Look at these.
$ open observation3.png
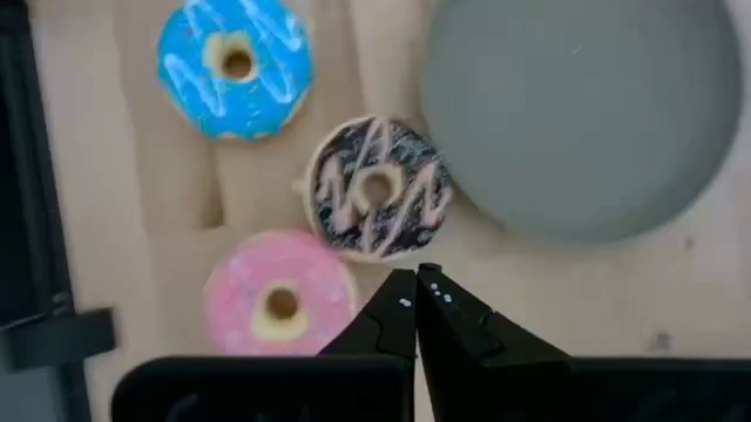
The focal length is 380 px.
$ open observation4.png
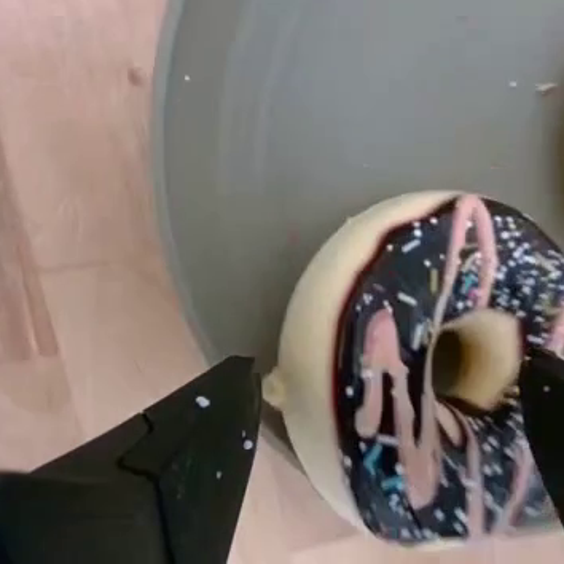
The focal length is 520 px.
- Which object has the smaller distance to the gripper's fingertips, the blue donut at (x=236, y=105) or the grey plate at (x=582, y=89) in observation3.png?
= blue donut
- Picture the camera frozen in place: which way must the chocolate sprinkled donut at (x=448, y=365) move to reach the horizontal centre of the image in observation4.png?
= left
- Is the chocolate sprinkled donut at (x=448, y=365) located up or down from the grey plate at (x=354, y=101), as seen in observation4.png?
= down
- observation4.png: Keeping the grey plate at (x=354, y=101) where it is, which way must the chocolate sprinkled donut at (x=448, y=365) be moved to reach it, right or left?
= left
